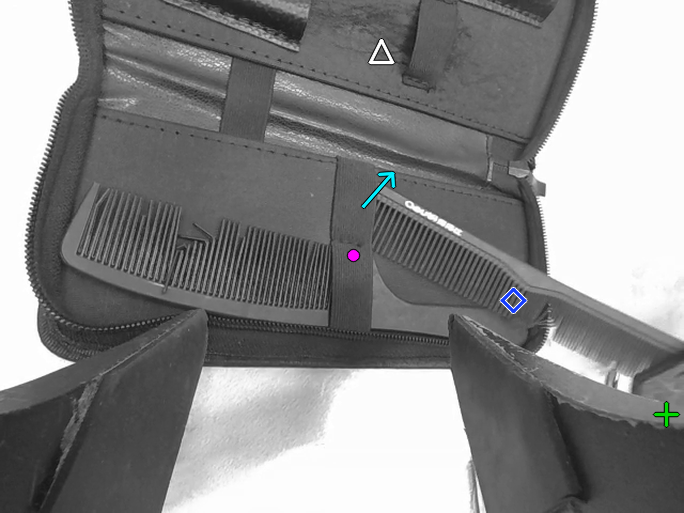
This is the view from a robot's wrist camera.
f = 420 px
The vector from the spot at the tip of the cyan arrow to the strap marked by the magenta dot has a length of 4.6 centimeters.
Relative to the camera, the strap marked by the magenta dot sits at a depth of 17.8 centimeters.
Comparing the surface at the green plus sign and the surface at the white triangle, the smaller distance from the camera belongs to the surface at the green plus sign.
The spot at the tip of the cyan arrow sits 19.4 centimeters from the camera.
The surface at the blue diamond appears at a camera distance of 20.9 centimeters.
